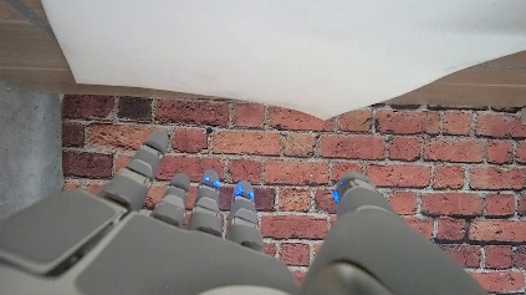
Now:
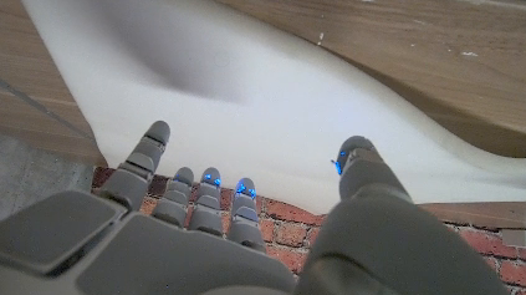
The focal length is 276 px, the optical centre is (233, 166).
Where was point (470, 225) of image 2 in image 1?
[489, 109]
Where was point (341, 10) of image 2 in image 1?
out of view
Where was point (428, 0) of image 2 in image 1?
out of view
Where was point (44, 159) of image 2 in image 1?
out of view
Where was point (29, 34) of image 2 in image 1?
out of view
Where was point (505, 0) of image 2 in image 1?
out of view
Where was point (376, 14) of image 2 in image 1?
out of view
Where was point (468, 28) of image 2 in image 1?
out of view
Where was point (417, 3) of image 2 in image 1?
out of view
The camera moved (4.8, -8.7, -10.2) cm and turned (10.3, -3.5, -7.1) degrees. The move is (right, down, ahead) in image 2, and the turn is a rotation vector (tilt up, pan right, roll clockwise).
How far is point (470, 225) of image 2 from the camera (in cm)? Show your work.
Same point in image 1: (489, 109)
Lens distortion: small
Without the rotation = (489, 109) rotated by (-10.3, 3.5, 7.1) degrees = (521, 192)
Shift in x = 521 - 470 = 51 px
Pixels from centre = 521 - 233 = 288 px
Depth = (focal length * move right - pixels from centre * move ahead) / shift = (276 * 4.8 - 288 * (-10.2)) / 51 = (1324.8 - (-2937.6)) / 51 = 4262.4 / 51 = 83.6 cm
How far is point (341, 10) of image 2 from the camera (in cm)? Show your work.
Same point in image 1: out of view, so can't triangulate
Estimated depth: about 14.3 cm
